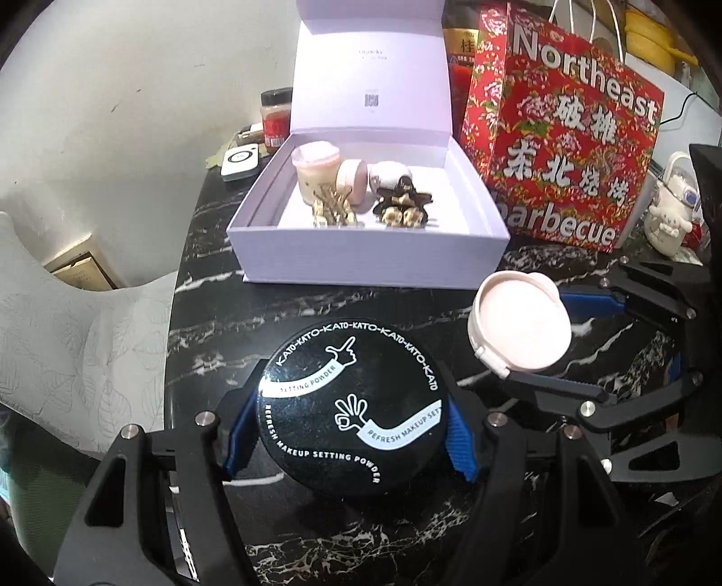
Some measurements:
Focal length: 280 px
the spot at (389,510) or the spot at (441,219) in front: the spot at (389,510)
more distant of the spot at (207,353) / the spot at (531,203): the spot at (531,203)
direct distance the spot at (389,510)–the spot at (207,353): 17 cm
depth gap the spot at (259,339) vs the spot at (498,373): 9 cm
